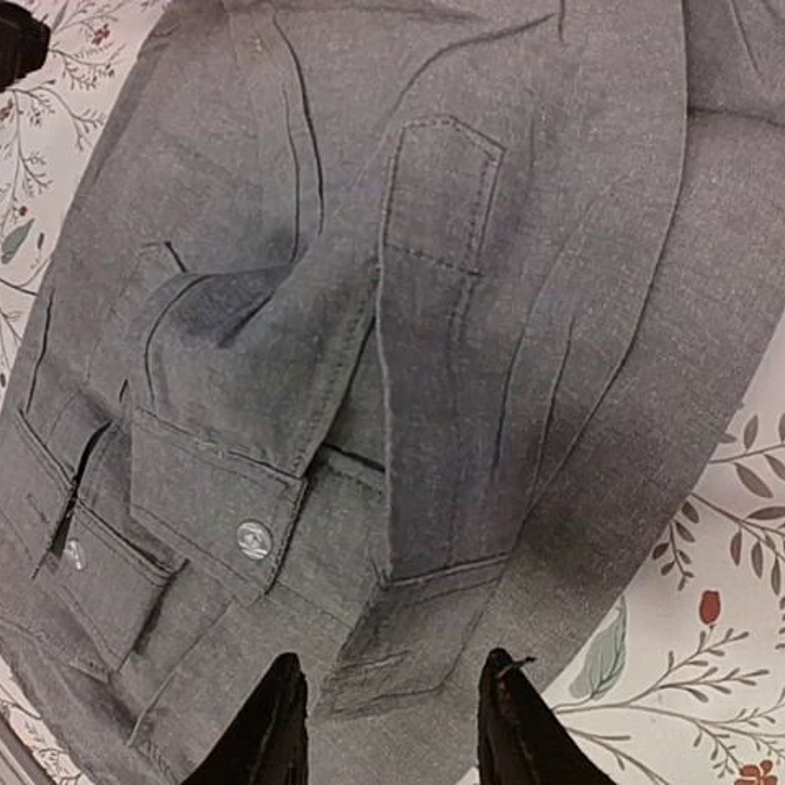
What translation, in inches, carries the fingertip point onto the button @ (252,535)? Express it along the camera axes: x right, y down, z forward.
(-1.5, -0.4, 2.4)
